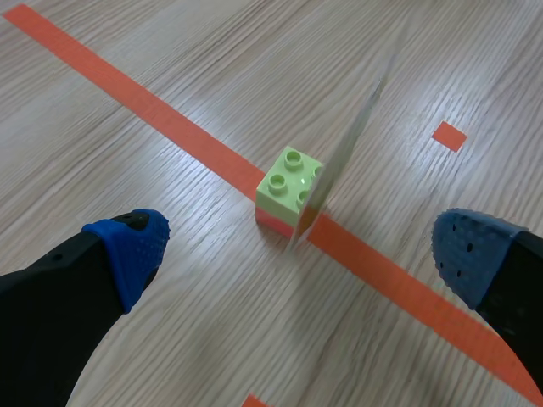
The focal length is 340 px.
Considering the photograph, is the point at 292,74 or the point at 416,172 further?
the point at 292,74

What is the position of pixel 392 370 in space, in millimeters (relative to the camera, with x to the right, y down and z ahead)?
(62, 85, 174)

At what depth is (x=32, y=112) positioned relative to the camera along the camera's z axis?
22.8 cm

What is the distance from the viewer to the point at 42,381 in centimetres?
6.7

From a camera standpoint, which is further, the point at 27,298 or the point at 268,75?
the point at 268,75

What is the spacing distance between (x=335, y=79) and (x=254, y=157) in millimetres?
90

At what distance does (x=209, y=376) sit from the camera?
171 millimetres

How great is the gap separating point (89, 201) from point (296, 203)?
13.2cm

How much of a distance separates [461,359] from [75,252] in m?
0.191

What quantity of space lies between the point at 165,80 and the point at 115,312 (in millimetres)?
199

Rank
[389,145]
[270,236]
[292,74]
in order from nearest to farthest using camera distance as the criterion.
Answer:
[270,236] < [389,145] < [292,74]

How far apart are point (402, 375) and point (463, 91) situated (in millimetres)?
205

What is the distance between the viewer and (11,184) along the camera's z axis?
0.207 m

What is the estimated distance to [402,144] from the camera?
22.8 centimetres

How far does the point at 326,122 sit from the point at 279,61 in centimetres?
6.4

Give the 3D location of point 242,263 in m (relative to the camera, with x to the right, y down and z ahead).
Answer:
(-0.019, 0.031, 0.193)

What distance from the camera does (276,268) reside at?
0.193 metres

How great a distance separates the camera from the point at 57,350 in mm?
70

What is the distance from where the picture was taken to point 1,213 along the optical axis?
0.656 ft

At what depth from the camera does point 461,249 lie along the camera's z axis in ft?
0.299

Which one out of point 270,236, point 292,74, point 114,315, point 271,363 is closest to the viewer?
point 114,315

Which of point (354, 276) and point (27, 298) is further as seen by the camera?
point (354, 276)

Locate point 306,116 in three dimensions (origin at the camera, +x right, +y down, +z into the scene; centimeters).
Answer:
(2.3, -6.5, 23.4)
